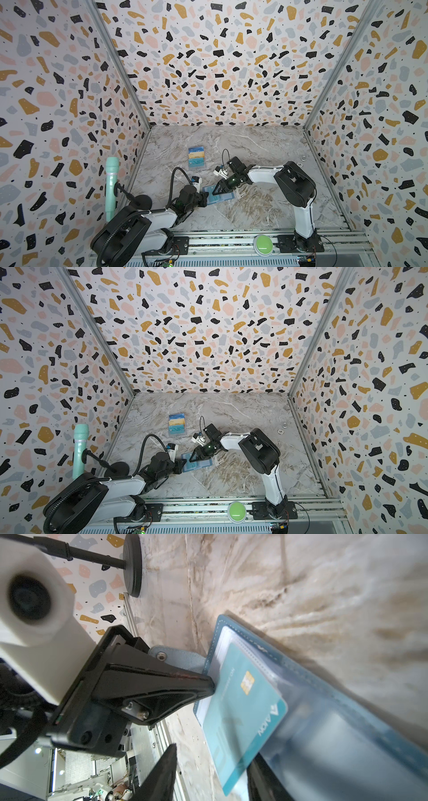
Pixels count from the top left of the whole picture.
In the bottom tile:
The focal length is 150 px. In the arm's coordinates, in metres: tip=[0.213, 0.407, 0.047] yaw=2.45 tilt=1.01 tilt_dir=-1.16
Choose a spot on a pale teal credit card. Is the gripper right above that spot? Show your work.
Pale teal credit card: pixel (233, 719)
Where the gripper would land: (225, 746)
Error right in the image: about 0.006 m
Error up in the image: about 0.019 m
Image right, in the arm's axes = (cos(yaw), sin(yaw)) = (cos(2.45), sin(2.45)) = (-0.770, 0.638)
Image up, in the arm's axes = (-sin(yaw), cos(yaw)) = (-0.638, -0.770)
Move = error right * image right + error up * image up = 0.006 * (-0.770, 0.638) + 0.019 * (-0.638, -0.770) = (-0.017, -0.011) m
New position = tip + move = (0.213, 0.407) + (-0.017, -0.011) = (0.196, 0.396) m
Distance to move = sqrt((-0.017)^2 + (-0.011)^2) = 0.02025 m
Lined up (within 0.02 m)? 0.02025 >= 0.02, so no
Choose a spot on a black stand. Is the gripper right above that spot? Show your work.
Black stand: pixel (133, 564)
Where the gripper would land: (225, 746)
Error right in the image: about -0.257 m
Error up in the image: about 0.218 m
Image right, in the arm's axes = (cos(yaw), sin(yaw)) = (cos(2.45), sin(2.45)) = (-0.770, 0.638)
Image up, in the arm's axes = (-sin(yaw), cos(yaw)) = (-0.638, -0.770)
Move = error right * image right + error up * image up = -0.257 * (-0.770, 0.638) + 0.218 * (-0.638, -0.770) = (0.059, -0.332) m
New position = tip + move = (0.213, 0.407) + (0.059, -0.332) = (0.272, 0.075) m
Distance to move = sqrt(0.059^2 + (-0.332)^2) = 0.337 m
Lined up (within 0.02 m)? 0.337 >= 0.02, so no
